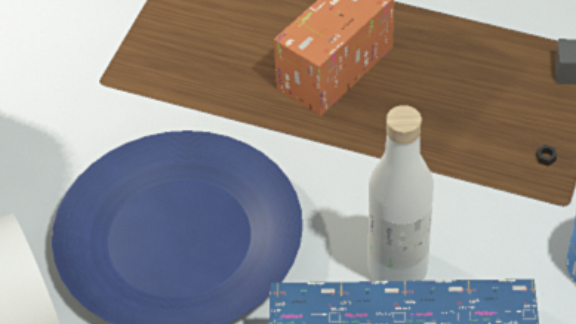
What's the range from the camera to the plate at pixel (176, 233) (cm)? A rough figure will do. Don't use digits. one hundred forty-five centimetres
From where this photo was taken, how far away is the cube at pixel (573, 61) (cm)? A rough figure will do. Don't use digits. one hundred fifty-two centimetres
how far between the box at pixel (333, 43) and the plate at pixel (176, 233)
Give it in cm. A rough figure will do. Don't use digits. twenty-six centimetres
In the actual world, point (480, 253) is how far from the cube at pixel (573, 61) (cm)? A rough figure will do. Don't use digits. twenty-six centimetres
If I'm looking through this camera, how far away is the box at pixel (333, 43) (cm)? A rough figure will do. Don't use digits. one hundred forty-nine centimetres
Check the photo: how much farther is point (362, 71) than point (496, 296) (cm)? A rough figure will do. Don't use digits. twenty-seven centimetres
